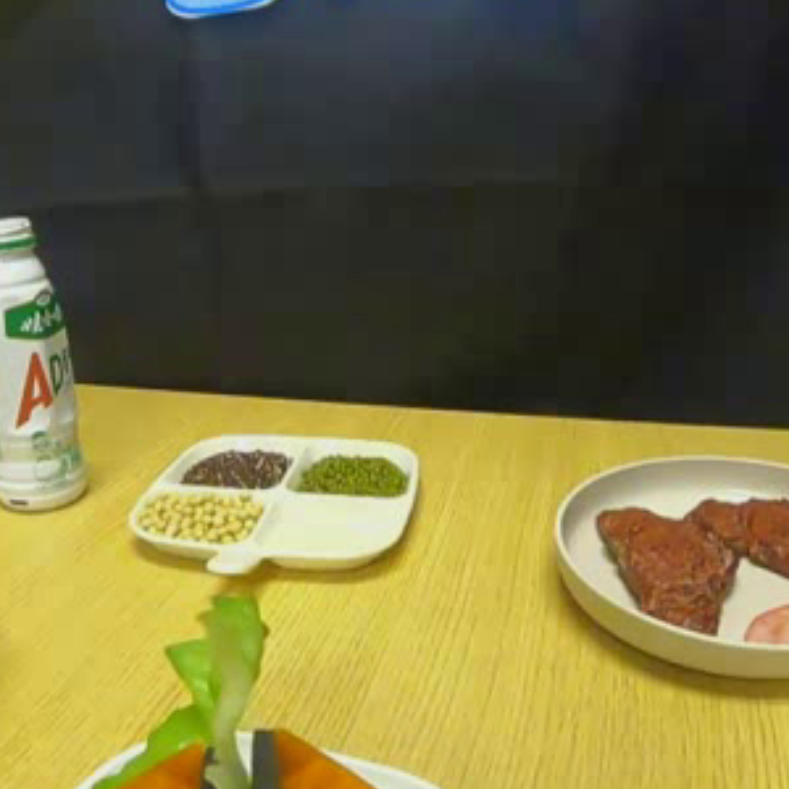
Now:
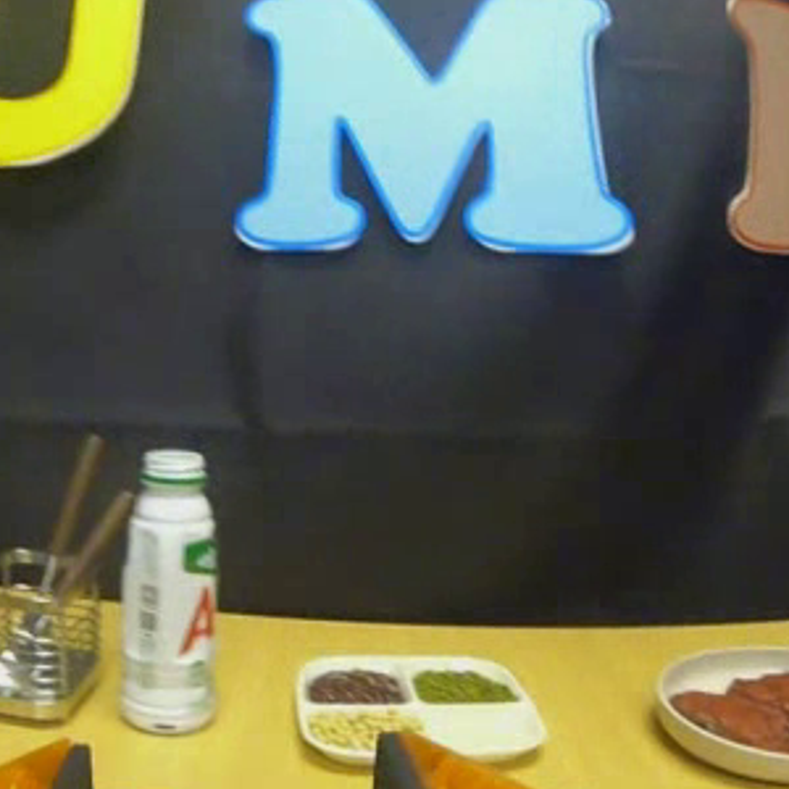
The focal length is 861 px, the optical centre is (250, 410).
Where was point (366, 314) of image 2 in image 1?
[300, 67]
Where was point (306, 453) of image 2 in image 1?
[252, 217]
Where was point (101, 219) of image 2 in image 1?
[50, 18]
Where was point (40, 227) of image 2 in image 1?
[2, 37]
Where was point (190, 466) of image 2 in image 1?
[14, 229]
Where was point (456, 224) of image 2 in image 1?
out of view
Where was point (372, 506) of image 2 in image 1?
[331, 281]
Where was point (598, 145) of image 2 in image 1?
out of view
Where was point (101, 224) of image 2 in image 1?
[50, 23]
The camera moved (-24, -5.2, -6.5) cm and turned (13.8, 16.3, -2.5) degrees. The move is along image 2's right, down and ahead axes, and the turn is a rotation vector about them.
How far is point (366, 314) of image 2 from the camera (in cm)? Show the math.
Same point in image 1: (300, 67)
Lens distortion: too large to triangulate
Estimated depth ≈ 74.8 cm
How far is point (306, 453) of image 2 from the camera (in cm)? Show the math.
Same point in image 1: (252, 217)
Lens distortion: too large to triangulate
Estimated depth ≈ 76.2 cm
